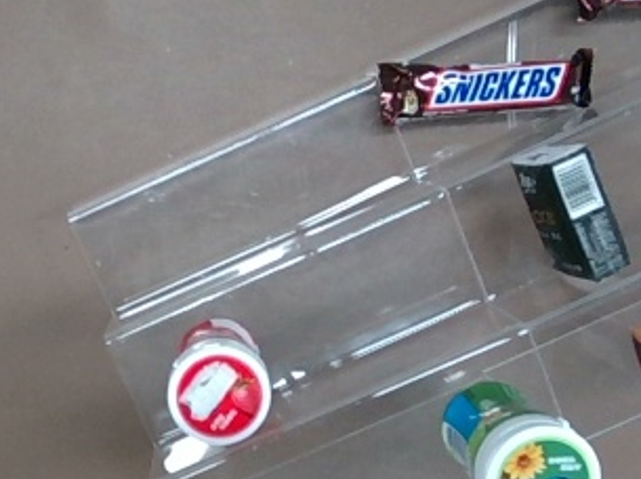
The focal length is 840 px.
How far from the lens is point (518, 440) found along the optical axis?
352 millimetres

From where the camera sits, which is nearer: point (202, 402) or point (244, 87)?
point (202, 402)

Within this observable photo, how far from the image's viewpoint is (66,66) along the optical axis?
1.832 feet

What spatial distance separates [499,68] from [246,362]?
0.864 feet

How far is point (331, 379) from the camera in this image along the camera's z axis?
0.592 m

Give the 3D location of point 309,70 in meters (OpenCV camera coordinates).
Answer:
(-0.008, -0.115, 0.576)

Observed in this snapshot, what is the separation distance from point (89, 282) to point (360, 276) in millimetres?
191

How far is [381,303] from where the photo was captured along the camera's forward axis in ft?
1.962

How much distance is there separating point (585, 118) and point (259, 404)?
30.0cm

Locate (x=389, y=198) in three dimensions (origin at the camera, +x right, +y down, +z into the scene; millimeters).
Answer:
(47, -28, 585)

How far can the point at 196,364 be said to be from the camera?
39.6 centimetres

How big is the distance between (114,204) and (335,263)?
159mm

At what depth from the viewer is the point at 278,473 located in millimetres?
522

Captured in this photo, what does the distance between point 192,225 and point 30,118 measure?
5.25 inches

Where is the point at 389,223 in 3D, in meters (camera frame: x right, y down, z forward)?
(0.047, -0.011, 0.579)

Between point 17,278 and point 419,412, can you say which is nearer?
point 419,412

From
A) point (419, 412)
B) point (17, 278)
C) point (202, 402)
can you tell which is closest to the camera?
point (202, 402)

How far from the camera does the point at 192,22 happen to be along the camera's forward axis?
0.566m

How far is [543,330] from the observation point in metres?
0.534

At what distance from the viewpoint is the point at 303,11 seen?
0.573 m

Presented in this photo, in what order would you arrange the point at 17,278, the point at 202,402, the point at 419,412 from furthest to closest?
the point at 17,278, the point at 419,412, the point at 202,402

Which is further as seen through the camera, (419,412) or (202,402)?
(419,412)

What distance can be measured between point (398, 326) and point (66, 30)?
308 millimetres
